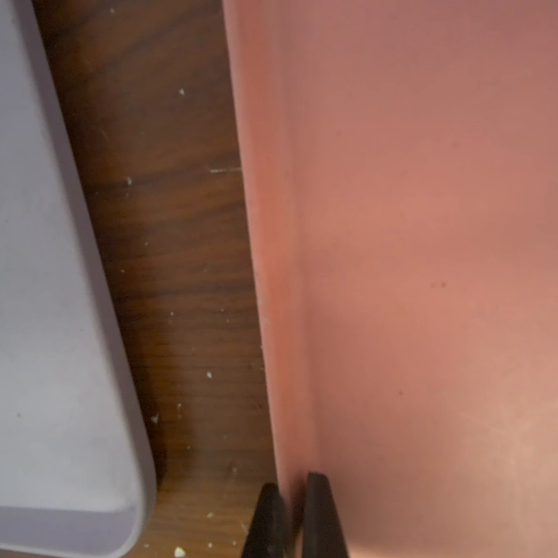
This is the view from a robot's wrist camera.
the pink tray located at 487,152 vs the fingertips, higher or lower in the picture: higher
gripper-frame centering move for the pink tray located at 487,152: 47 mm to the right, 82 mm up
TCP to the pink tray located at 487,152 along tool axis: 13 mm
